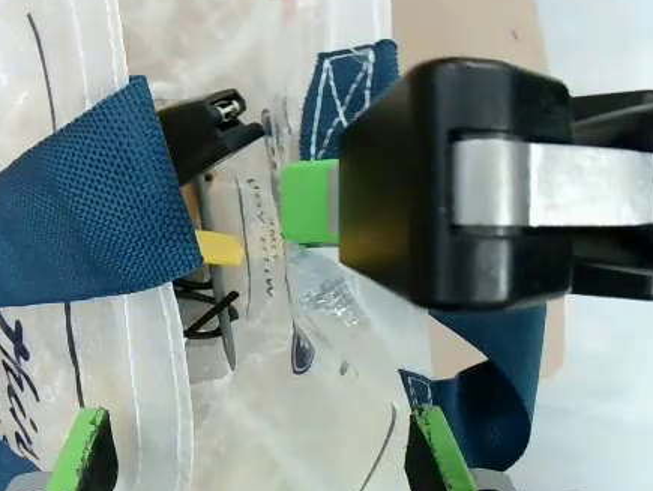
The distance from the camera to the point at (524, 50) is 62.9 cm.
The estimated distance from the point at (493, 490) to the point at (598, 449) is 93.3 cm.
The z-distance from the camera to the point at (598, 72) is 77.4 cm.
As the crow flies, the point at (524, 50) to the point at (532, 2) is 7.8 cm.
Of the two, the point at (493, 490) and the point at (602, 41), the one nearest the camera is the point at (493, 490).
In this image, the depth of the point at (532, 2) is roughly 63.7 cm.
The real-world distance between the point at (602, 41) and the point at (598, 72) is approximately 5.5 cm.
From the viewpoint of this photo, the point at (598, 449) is 85.3 cm away.
